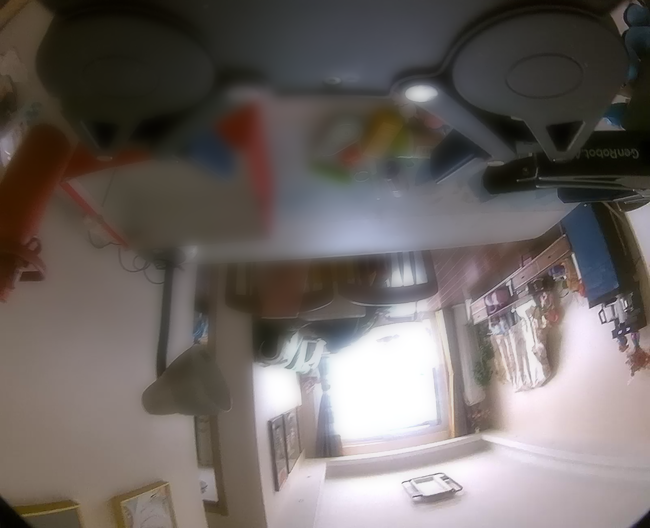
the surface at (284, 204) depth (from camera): 0.56 m.
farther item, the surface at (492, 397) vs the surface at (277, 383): The surface at (492, 397).
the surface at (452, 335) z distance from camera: 4.54 m.
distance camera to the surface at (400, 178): 0.46 m.
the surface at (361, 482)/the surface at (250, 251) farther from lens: The surface at (361, 482).
